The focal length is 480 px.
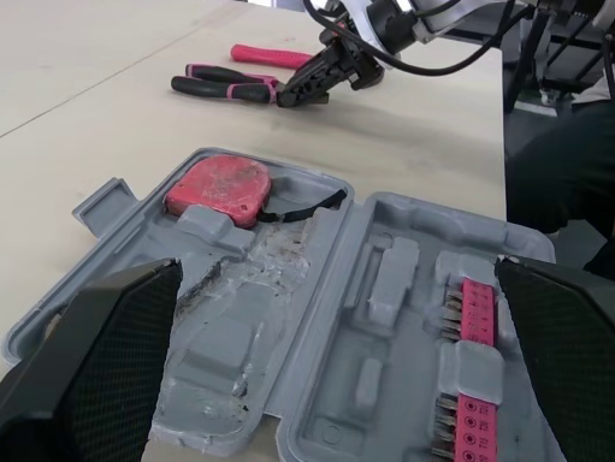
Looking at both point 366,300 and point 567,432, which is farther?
point 366,300

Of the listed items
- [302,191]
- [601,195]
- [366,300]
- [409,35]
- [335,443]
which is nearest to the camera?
[335,443]

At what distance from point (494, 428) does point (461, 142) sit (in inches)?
11.87

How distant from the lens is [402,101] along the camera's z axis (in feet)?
1.623

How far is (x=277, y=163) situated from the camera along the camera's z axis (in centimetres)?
33.6

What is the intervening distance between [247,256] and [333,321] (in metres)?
0.075

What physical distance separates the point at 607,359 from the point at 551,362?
15 mm

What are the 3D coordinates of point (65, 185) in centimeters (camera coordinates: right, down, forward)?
(-17.0, -3.2, 32.9)

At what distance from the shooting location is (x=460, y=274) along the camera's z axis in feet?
0.869

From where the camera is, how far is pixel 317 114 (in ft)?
1.472

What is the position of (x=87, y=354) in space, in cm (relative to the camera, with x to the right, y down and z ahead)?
(-2.9, 1.6, 6.2)

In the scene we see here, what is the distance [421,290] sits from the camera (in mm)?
265

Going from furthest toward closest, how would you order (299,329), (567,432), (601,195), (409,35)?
(601,195)
(409,35)
(299,329)
(567,432)

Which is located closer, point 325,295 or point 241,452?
point 241,452

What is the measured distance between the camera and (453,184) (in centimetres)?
37.8

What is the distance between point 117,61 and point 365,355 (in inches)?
17.06

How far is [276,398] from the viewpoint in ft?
0.632

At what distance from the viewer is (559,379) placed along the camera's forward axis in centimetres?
7.9

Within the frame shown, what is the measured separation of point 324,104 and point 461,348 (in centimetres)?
31.2

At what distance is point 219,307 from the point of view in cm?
24.7

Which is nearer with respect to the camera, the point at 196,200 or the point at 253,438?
the point at 253,438

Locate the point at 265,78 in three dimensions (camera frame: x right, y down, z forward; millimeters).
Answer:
(-42, -149, 465)
